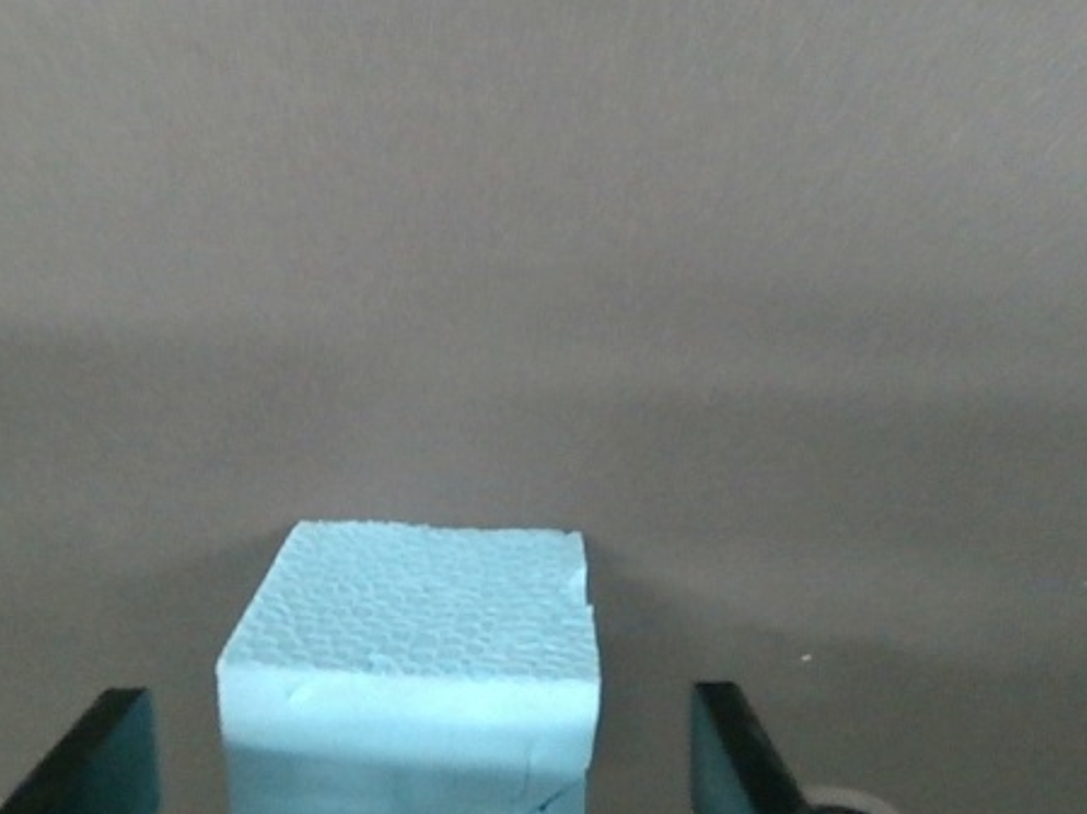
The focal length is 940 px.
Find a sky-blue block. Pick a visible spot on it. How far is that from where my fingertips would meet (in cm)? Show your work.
Where the fingertips would meet: pixel (427, 748), depth ≈ 16.4 cm
Sky-blue block: pixel (411, 672), depth ≈ 13.7 cm
Forward = object depth - fingertip depth = 13.7 - 16.4 = -2.7 cm
Right of the fingertips ≈ 0.0 cm
Down from the fingertips ≈ -2.2 cm
Straight-line distance = √(forward² + right² + down²) = √((-2.7)² + 0.0² + (-2.2)²) = 3.5 cm
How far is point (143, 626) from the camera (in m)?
0.201
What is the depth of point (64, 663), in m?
0.204
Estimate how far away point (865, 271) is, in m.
0.180
